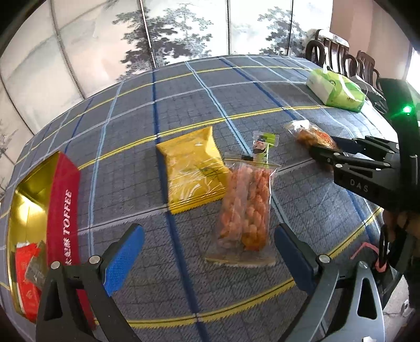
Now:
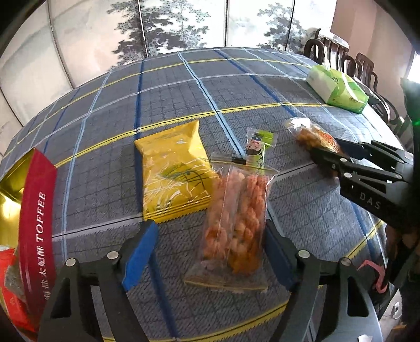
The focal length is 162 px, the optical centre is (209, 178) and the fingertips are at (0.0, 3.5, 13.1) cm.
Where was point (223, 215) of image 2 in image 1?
[236, 201]
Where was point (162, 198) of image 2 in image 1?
[185, 190]
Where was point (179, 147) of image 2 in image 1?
[197, 148]
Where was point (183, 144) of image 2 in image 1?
[201, 146]
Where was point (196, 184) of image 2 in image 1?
[212, 178]
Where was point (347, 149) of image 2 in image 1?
[343, 145]
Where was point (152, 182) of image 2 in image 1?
[175, 178]
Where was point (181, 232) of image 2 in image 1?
[201, 218]
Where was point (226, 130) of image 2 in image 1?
[235, 133]
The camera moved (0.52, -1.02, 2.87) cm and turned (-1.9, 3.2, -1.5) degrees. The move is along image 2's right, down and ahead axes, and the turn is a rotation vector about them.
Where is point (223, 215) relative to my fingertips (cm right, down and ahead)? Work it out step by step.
In image 1: (236, 201)
Lens distortion: small
Without the rotation = (236, 201) rotated by (1.9, -3.2, 1.5) degrees = (226, 196)
Shift in y = 196 − 215 = -19 px
Pixels from centre = 196 − 178 = 18 px
Depth = (focal length × move down − pixels from centre × move ahead) ÷ shift = (162 × (-1.02) − 18 × 2.87) ÷ (-19) = (-165.24 − 51.66) ÷ (-19) = -216.9 ÷ (-19) = 11.4 cm
Right of the camera = (x − centre x) × depth ÷ focal length = (223 − 209) × 11.4 ÷ 162 = 1.0 cm
Down from the camera = (y − centre y) × depth ÷ focal length = (215 − 178) × 11.4 ÷ 162 = 2.6 cm
From the fingertips = (right, down, depth) − fingertips = (1.0, 2.6, 11.4) − (0.0, 3.5, 13.1) = (1.0, -0.9, -1.7) cm
Between the fingers? maybe
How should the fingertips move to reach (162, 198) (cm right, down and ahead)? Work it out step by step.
In image 1: (185, 190)
Lens distortion: small
Without the rotation = (185, 190) rotated by (1.9, -3.2, 1.5) degrees = (175, 184)
Shift in y = 184 − 198 = -14 px
Pixels from centre = 184 − 178 = 6 px
Depth = (focal length × move down − pixels from centre × move ahead) ÷ shift = (162 × (-1.02) − 6 × 2.87) ÷ (-14) = (-165.24 − 17.22) ÷ (-14) = -182.46 ÷ (-14) = 13.0 cm
Right of the camera = (x − centre x) × depth ÷ focal length = (162 − 209) × 13.0 ÷ 162 = -3.8 cm
Down from the camera = (y − centre y) × depth ÷ focal length = (198 − 178) × 13.0 ÷ 162 = 1.6 cm
From the fingertips = (right, down, depth) − fingertips = (-3.8, 1.6, 13.0) − (0.0, 3.5, 13.1) = (-3.8, -1.9, -0.1) cm
Between the fingers? maybe
